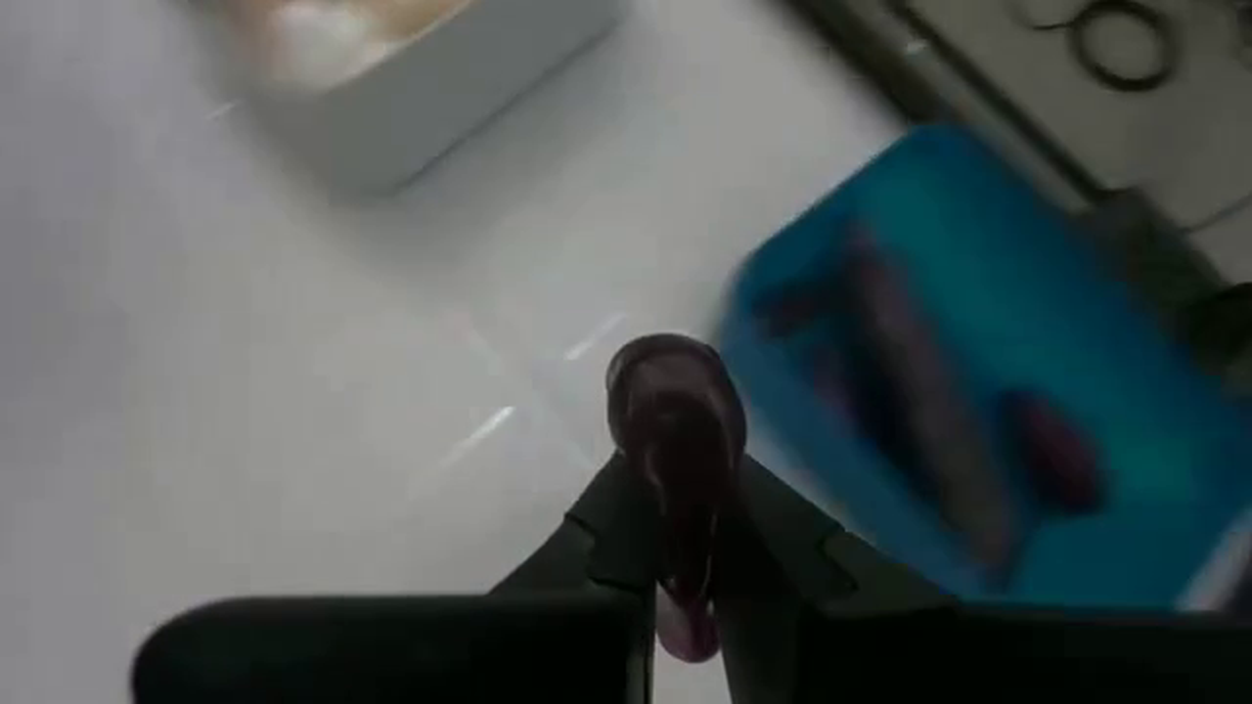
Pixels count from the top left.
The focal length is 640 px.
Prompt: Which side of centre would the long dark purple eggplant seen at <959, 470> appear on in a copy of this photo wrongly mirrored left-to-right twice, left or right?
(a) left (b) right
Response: b

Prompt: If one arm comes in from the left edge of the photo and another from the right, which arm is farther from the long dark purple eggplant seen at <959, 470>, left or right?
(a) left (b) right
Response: a

